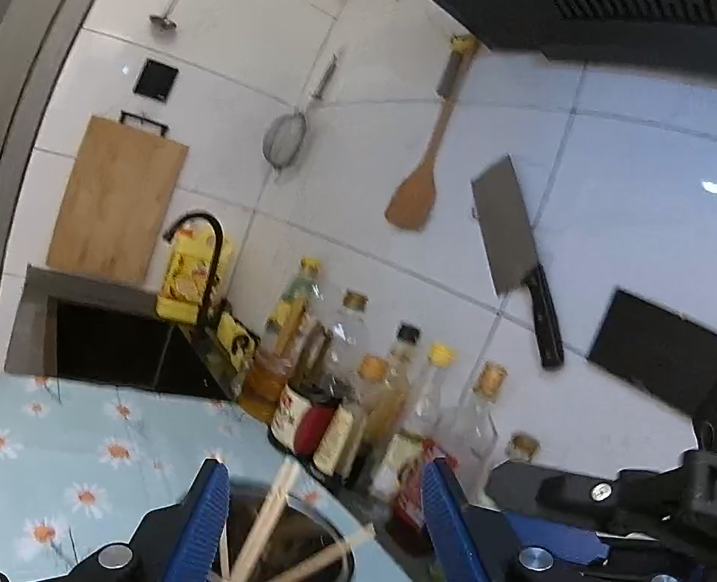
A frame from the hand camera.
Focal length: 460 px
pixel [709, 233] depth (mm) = 389
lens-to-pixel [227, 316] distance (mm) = 1051
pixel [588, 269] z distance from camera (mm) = 497
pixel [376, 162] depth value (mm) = 847
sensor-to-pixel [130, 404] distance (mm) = 610
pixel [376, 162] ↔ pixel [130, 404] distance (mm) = 599
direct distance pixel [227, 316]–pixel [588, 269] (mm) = 805
